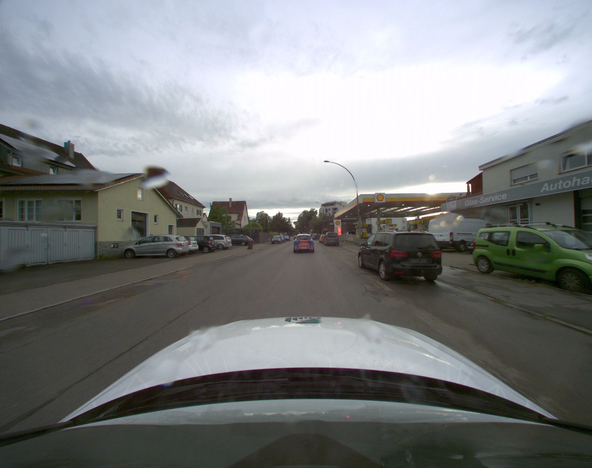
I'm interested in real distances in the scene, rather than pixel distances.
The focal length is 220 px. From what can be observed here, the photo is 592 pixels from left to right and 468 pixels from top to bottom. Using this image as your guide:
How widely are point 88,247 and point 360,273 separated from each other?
53.5ft

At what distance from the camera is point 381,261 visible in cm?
771

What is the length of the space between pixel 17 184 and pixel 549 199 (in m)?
35.4

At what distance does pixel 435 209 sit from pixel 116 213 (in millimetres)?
42806

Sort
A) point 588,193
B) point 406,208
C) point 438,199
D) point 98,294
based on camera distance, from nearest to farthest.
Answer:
point 98,294 < point 588,193 < point 438,199 < point 406,208

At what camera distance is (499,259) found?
743 cm

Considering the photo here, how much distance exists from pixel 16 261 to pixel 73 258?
257 cm

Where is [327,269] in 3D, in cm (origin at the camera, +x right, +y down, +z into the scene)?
(117, 156, 957)

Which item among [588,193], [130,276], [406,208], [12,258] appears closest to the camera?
[130,276]

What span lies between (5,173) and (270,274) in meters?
25.4

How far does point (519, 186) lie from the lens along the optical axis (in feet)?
51.6

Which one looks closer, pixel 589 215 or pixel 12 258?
pixel 12 258

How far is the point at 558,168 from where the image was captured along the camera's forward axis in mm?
14205

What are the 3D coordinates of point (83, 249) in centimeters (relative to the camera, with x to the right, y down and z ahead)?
(-1313, 100, 1339)

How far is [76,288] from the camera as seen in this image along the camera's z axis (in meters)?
7.05

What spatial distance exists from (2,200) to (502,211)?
1489 inches

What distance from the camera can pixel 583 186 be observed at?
12.2 m

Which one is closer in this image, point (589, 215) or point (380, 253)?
point (380, 253)

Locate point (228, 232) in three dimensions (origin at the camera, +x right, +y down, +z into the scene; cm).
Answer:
(-1396, 6, 4312)

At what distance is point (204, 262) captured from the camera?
13.9m

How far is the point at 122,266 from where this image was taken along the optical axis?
11592 millimetres

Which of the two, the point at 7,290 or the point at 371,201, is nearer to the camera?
the point at 7,290

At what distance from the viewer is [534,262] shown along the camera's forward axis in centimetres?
636
